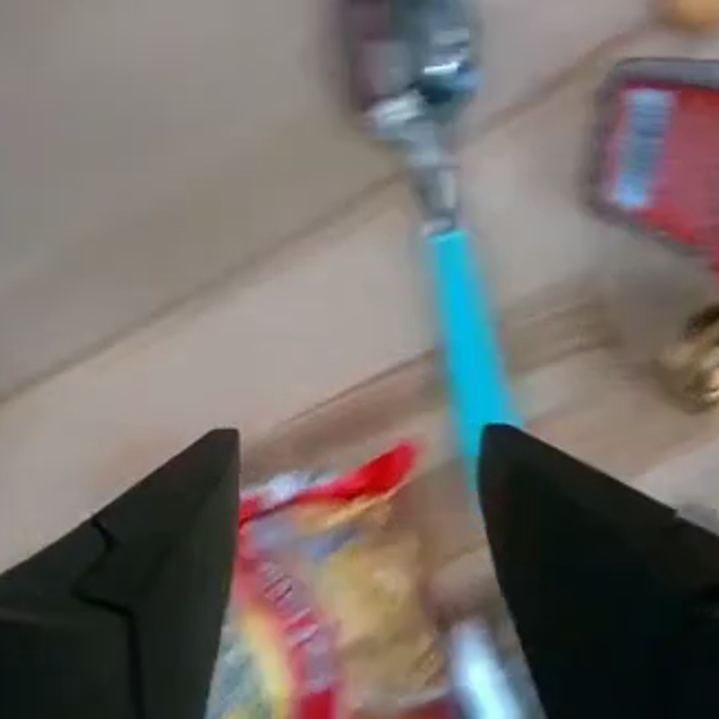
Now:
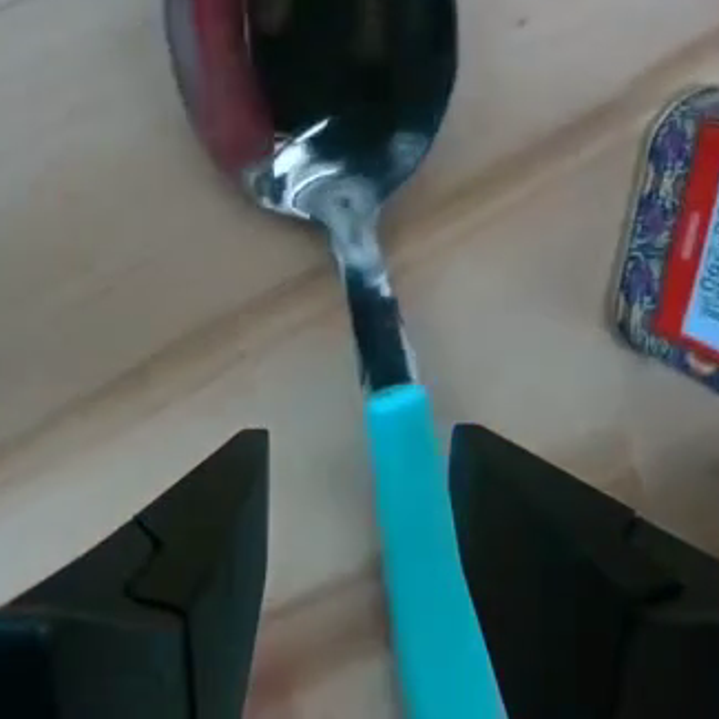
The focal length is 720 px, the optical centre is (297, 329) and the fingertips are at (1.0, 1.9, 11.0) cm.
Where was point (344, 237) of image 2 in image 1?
[417, 150]
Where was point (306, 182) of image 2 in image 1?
[395, 122]
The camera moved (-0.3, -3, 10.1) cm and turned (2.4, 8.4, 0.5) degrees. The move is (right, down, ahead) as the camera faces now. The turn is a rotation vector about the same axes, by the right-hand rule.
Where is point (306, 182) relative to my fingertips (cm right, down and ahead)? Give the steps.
Match in image 1: (395, 122)
Lens distortion: small, but the point shifts too little to triangulate reliably
Depth ≈ 9.8 cm
Right of the camera = (x − centre x) × depth / focal length = (306 − 297) × 9.8 / 720 = 0.1 cm
Down from the camera = (y − centre y) × depth / focal length = (182 − 329) × 9.8 / 720 = -2.0 cm
From the fingertips = (right, down, depth) − fingertips = (0.1, -2.0, 9.8) − (1.0, 1.9, 11.0) = (-0.9, -3.9, -1.2) cm
Between the fingers? no
